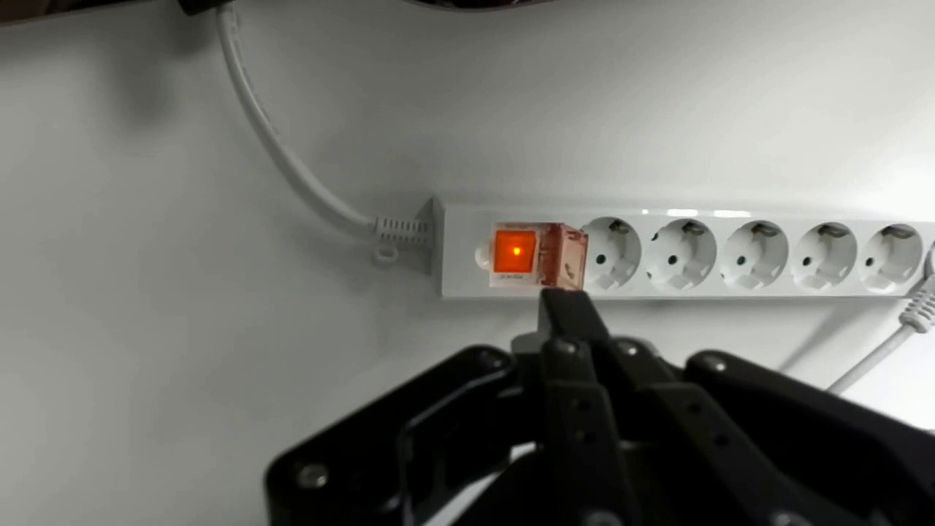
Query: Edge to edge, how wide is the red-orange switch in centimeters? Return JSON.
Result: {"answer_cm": 2.1}
